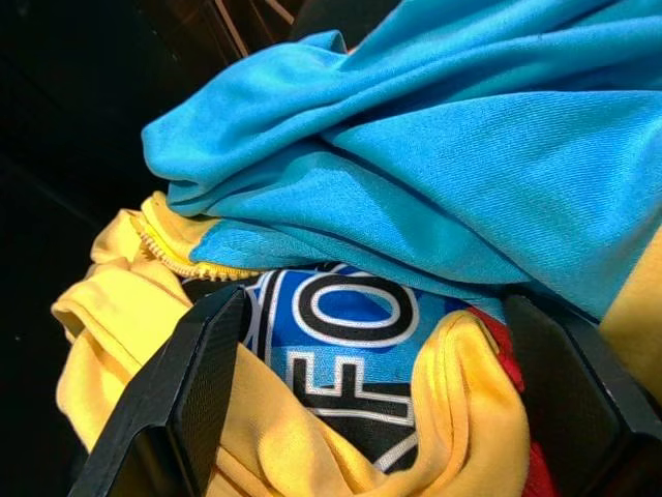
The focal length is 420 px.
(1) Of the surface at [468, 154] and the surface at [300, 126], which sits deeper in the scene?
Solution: The surface at [300, 126].
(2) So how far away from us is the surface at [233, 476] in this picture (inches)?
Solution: Approximately 3.6 in.
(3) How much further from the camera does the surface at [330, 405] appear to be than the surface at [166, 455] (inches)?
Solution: Looks like 1.3 in.
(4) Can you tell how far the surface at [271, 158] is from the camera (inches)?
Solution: Depth: 4.8 in.
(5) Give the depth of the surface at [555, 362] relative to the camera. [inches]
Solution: About 3.4 in from the camera.
